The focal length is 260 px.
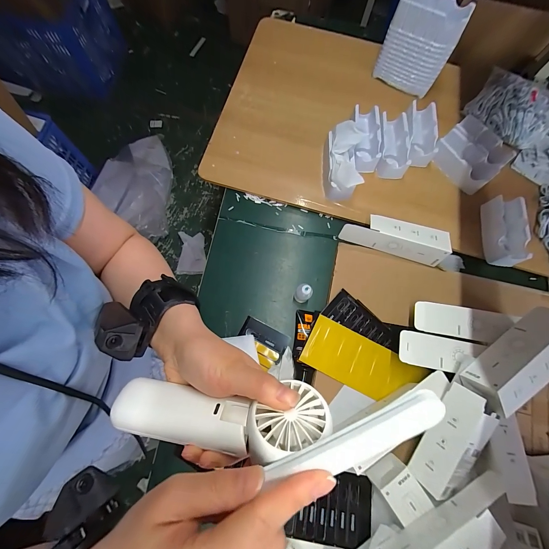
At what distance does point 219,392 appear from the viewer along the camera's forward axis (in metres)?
0.190

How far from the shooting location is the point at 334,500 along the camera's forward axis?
499mm

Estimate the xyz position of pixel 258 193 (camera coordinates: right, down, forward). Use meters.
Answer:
(-0.042, -0.208, 0.676)

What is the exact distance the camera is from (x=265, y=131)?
2.333ft

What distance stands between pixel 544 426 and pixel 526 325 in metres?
0.236

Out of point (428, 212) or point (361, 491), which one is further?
point (428, 212)

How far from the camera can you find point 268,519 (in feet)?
0.429

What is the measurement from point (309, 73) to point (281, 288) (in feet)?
2.143

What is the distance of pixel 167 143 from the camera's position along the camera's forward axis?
147.9cm

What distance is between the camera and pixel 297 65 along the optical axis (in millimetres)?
770

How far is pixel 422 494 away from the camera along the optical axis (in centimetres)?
46.3

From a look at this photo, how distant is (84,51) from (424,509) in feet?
6.988

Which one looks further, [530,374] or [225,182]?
[225,182]

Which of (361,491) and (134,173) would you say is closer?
(361,491)

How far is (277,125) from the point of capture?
0.716 metres

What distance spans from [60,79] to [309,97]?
4.691ft

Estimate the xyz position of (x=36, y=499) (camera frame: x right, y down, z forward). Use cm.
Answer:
(-33.4, 31.6, 37.4)

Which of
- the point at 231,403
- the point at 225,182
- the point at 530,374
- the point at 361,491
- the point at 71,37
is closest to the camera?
the point at 231,403

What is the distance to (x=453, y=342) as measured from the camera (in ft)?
1.744

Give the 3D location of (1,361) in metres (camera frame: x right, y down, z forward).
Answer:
(-0.186, 0.059, 0.181)

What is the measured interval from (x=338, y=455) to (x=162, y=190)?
1.385 meters

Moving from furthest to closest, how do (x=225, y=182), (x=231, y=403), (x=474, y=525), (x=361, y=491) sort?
(x=225, y=182)
(x=361, y=491)
(x=474, y=525)
(x=231, y=403)

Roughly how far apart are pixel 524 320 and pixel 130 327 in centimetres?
69.0
